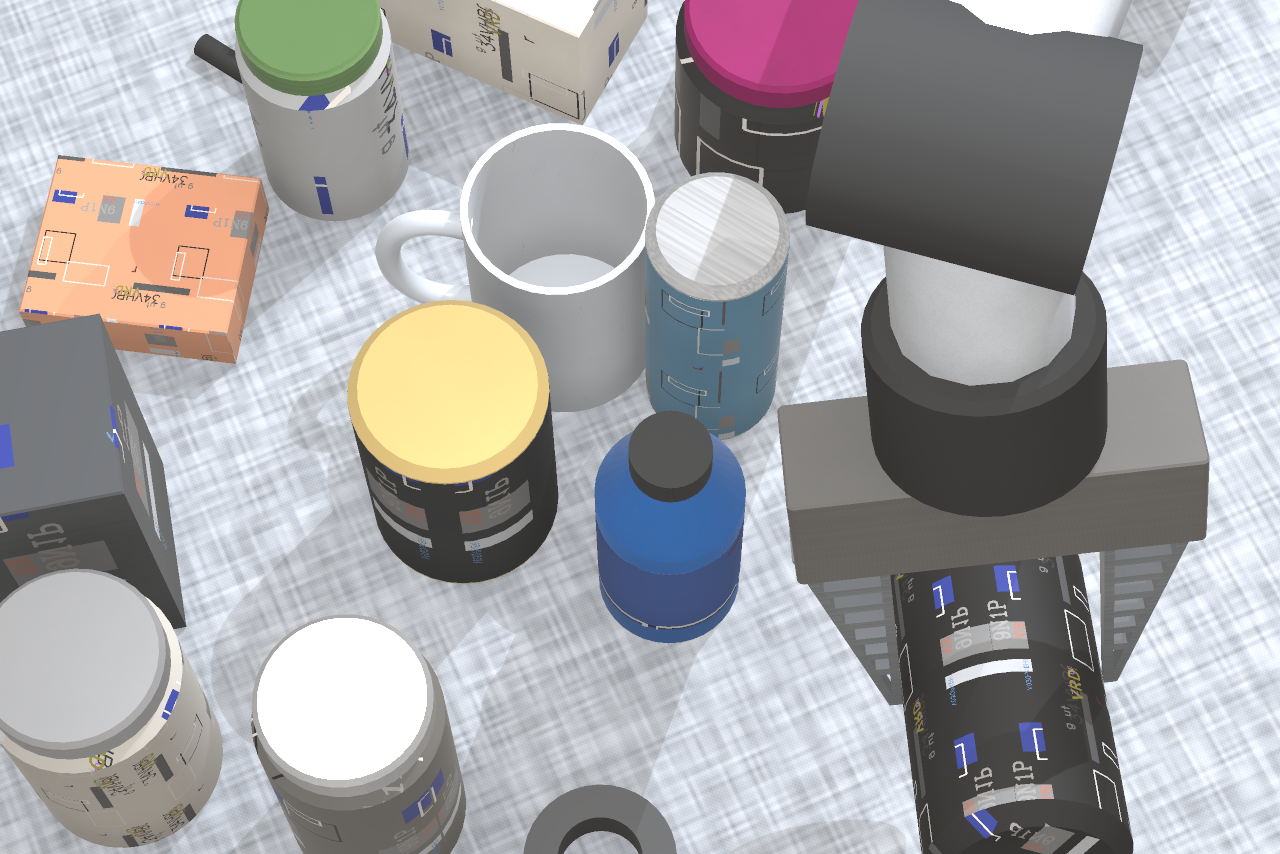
Prompt: distance camera the spot at pixel (390, 459)
Response: 96.6 centimetres from the camera.

Prompt: For this image, determine the depth of the jar at pixel (104, 709).
Response: It's 91.2 centimetres away.

Prompt: how far away is the can at pixel (456, 439) from the camera in this shot
Response: I'd estimate 96.7 centimetres.

Prompt: Camera distance of the spot at pixel (355, 823)?
Response: Estimated at 91.8 centimetres.

Prompt: More than 200 centimetres between the camera and the spot at pixel (831, 49)? True or false?
Response: false

